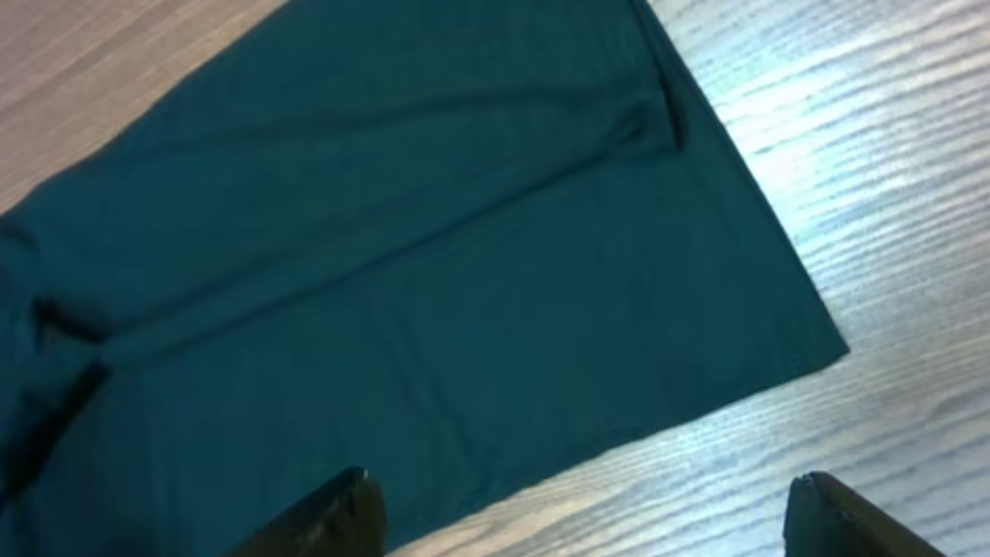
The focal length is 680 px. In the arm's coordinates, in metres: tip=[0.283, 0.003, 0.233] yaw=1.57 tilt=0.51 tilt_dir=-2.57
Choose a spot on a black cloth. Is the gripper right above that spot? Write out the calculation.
Black cloth: pixel (413, 261)
Going straight down, the gripper lands at: (732, 331)
Gap right in the image ≈ -0.176 m
Gap up in the image ≈ 0.032 m
Image right, in the arm's axes = (cos(yaw), sin(yaw)) = (cos(1.57), sin(1.57)) = (0.001, 1.000)
Image up, in the arm's axes = (-sin(yaw), cos(yaw)) = (-1.000, 0.001)
Move = gap right * image right + gap up * image up = -0.176 * (0.001, 1.000) + 0.032 * (-1.000, 0.001) = (-0.032, -0.176) m
Goal = tip + move = (0.283, 0.003) + (-0.032, -0.176) = (0.251, -0.173) m
Distance to move = sqrt((-0.032)^2 + (-0.176)^2) = 0.179 m
Lined up (within 0.02 m)? 0.179 >= 0.02, so no
